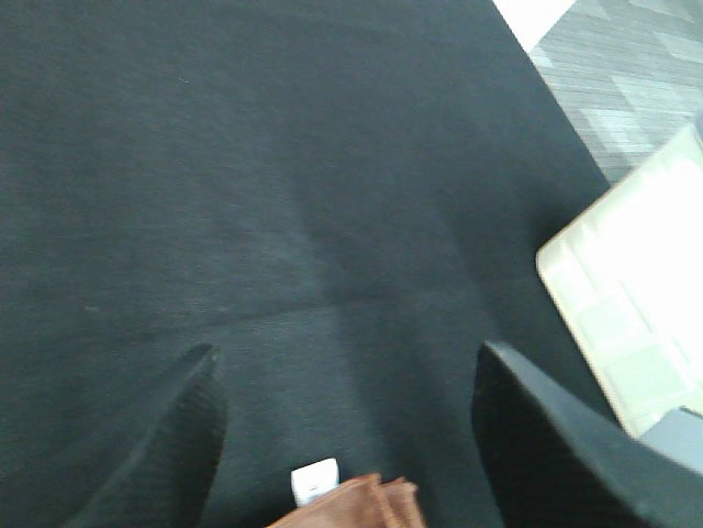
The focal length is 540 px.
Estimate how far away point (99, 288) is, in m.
0.33
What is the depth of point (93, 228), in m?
0.35
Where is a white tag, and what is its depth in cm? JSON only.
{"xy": [315, 480], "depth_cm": 32.9}
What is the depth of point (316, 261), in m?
0.41
